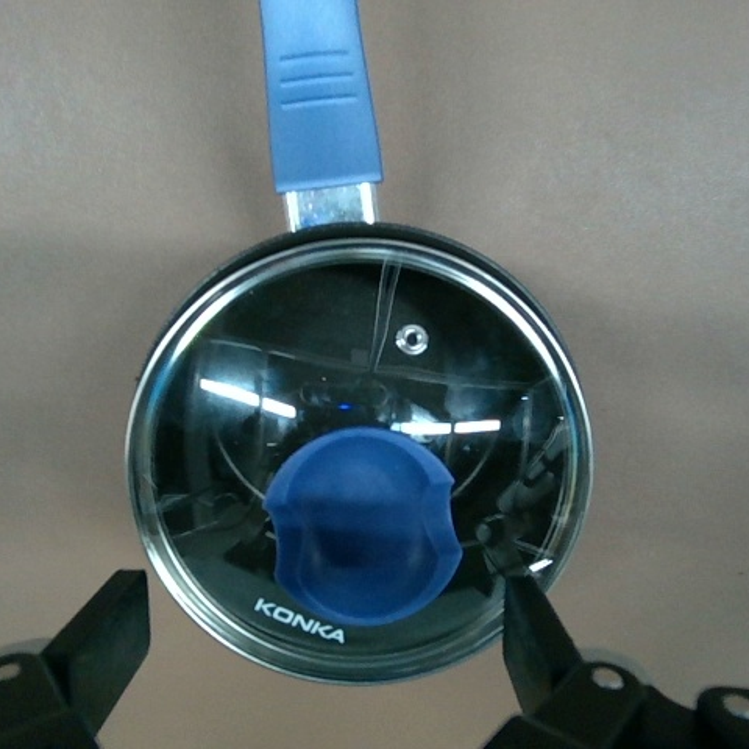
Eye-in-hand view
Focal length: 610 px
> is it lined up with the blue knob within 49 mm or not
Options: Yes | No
Yes
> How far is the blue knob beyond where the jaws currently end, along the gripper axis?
17 mm
